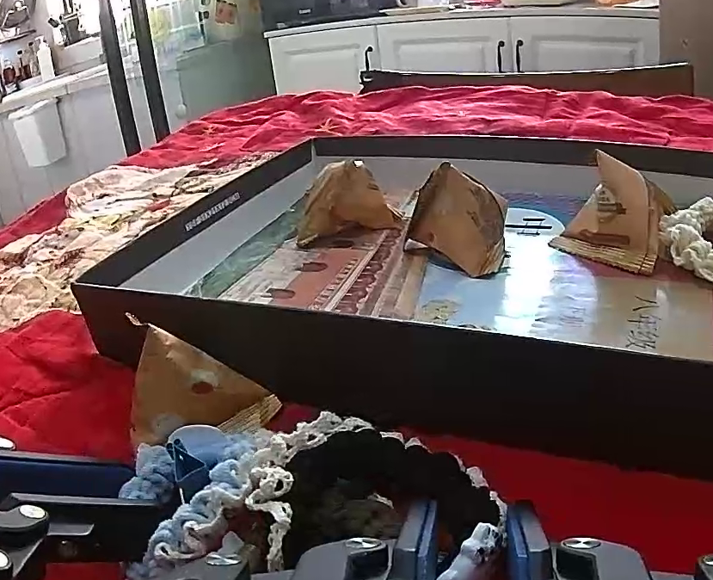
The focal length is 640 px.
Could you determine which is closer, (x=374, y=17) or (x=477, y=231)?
(x=477, y=231)

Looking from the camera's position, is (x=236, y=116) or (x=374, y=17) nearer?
(x=236, y=116)

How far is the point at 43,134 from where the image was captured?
2734 mm

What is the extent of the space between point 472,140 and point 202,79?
1.955 m

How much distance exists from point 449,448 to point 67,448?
0.157 meters

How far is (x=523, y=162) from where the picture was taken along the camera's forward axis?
375mm

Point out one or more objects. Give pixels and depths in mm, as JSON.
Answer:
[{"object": "black scrunchie", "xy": [373, 472], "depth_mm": 153}]

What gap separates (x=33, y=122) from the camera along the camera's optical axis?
2.698 metres

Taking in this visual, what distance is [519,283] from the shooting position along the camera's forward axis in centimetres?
28.2

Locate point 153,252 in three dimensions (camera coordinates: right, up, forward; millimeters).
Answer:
(-110, 22, 334)

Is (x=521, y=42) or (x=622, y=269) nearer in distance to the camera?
(x=622, y=269)

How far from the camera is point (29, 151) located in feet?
9.252

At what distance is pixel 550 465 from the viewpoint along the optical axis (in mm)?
186

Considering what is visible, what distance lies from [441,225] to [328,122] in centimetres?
36.3

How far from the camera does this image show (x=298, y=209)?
16.16 inches

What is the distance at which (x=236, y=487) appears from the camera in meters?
0.148

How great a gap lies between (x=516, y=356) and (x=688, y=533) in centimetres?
7.1

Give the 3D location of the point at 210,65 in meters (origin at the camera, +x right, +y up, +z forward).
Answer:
(-0.533, 0.787, 2.128)
